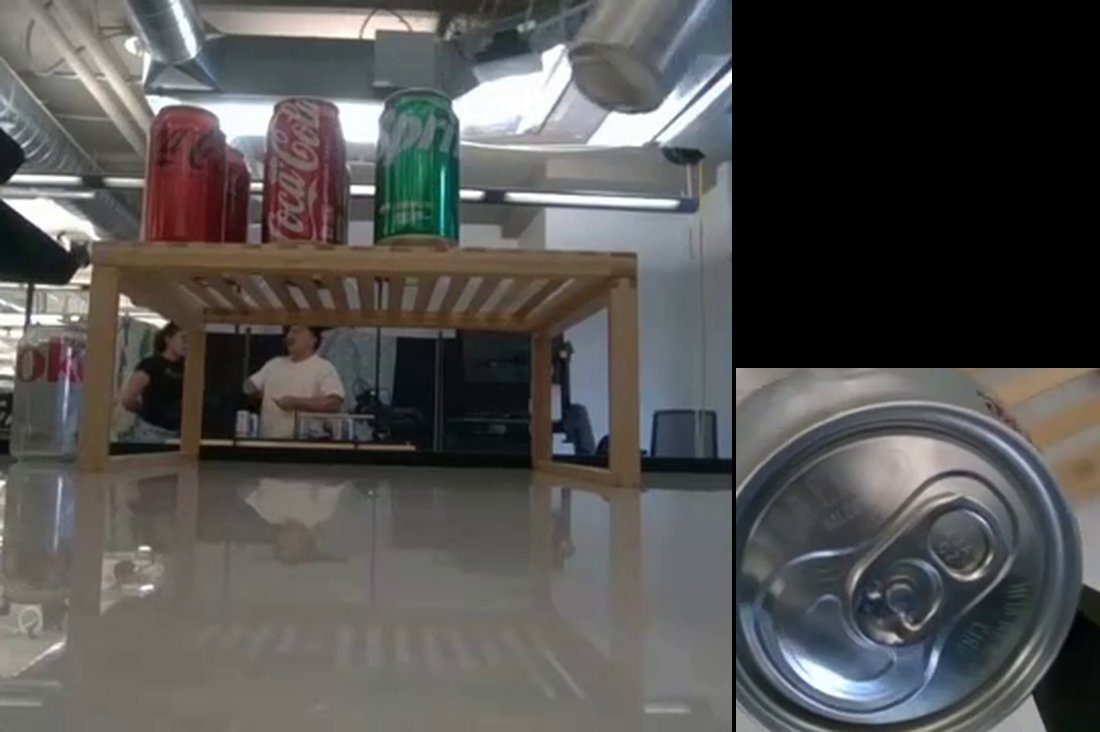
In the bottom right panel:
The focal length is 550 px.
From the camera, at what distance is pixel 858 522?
0.259 feet

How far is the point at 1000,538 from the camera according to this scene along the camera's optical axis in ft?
0.276

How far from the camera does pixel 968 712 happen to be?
0.091m

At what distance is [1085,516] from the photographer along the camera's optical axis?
0.481 meters

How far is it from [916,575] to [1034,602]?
0.75 inches

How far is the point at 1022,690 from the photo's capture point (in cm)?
9.2

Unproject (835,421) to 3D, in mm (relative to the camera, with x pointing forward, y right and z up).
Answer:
(74, -11, 18)

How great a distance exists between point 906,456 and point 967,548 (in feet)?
0.054

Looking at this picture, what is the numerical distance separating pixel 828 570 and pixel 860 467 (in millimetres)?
16

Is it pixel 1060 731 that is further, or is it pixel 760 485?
pixel 1060 731

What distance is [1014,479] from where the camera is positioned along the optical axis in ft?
0.269

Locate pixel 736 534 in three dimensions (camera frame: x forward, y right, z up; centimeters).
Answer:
(7.5, -2.6, 0.2)

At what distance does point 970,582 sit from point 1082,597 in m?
0.021

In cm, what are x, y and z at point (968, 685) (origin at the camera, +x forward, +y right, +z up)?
(9.0, 0.7, -2.1)

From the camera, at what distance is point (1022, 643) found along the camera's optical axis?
0.090 meters

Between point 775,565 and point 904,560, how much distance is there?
0.061ft

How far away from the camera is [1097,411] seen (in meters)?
0.303

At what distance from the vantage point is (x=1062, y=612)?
9.0 centimetres

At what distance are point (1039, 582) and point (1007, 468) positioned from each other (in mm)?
18
